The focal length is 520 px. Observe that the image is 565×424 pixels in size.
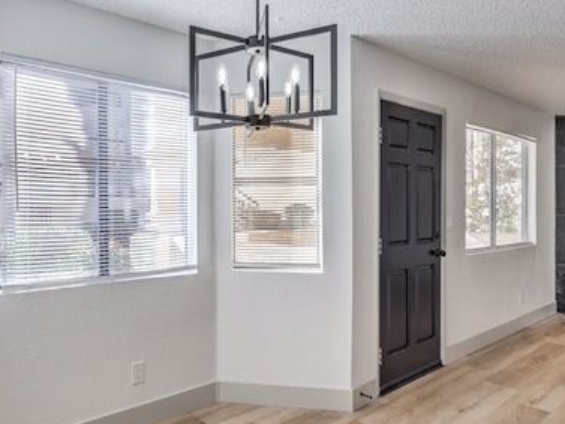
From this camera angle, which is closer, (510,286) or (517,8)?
(517,8)

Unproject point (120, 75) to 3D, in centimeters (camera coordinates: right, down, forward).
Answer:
(-99, -83, 315)

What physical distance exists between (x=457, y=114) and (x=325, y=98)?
1.82 metres

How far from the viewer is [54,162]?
2831mm

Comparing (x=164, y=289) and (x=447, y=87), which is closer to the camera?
(x=164, y=289)

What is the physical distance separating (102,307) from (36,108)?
46.9 inches

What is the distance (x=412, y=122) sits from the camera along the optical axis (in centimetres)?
437

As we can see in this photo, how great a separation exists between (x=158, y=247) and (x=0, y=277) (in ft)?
3.29

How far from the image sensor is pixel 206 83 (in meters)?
3.58

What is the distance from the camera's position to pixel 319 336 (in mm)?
3593

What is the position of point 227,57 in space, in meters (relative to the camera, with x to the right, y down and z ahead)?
(-0.41, -1.10, 3.79)

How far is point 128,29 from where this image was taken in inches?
126

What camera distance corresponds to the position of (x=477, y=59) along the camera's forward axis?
4.40 m

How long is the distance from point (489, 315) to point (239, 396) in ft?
9.90

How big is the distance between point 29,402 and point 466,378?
11.0 ft

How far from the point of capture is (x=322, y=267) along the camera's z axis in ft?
11.9

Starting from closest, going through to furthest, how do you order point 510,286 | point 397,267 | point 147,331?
point 147,331, point 397,267, point 510,286

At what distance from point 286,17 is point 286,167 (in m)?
0.96

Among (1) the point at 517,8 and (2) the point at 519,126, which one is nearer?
(1) the point at 517,8

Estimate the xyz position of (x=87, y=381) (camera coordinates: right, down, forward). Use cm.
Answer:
(-114, 99, 288)

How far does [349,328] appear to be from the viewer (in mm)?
3565

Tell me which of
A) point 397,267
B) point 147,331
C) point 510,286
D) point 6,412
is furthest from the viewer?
point 510,286

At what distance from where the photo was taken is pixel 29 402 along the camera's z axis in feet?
8.63
